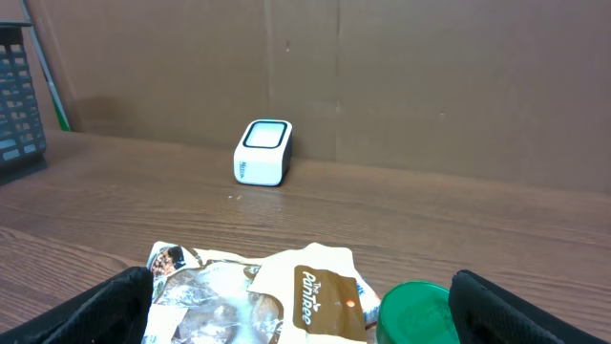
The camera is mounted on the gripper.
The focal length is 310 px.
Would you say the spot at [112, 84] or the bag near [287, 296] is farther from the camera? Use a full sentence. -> Of the pair the spot at [112, 84] and the bag near [287, 296], the one farther out is the spot at [112, 84].
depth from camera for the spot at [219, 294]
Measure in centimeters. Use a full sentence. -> Along the camera's viewing axis, the spot at [219, 294] is 30.6 centimetres out.
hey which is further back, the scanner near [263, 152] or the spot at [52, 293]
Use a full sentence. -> Of the two, the scanner near [263, 152] and the spot at [52, 293], the farther is the scanner near [263, 152].
